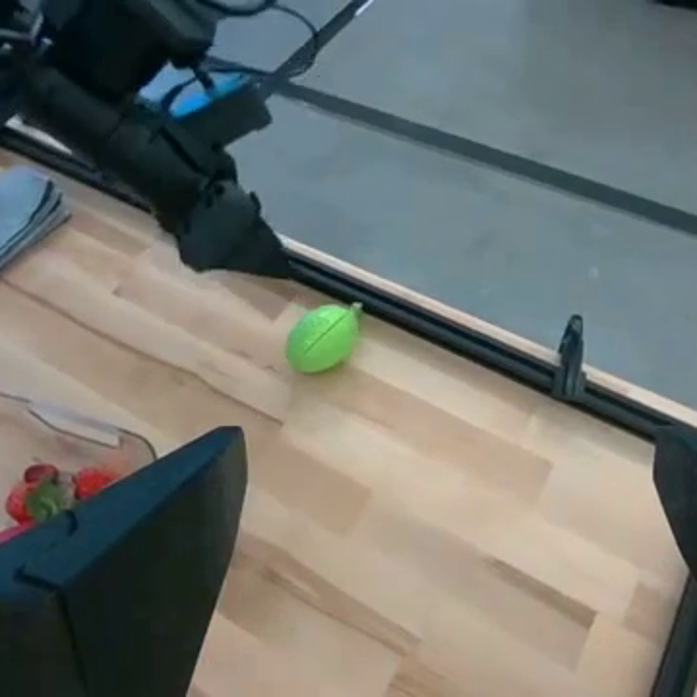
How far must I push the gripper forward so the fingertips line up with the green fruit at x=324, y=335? Roughly 399 millimeters
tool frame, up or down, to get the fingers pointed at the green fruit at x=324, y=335 Down
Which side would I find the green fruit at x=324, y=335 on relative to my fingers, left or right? Left
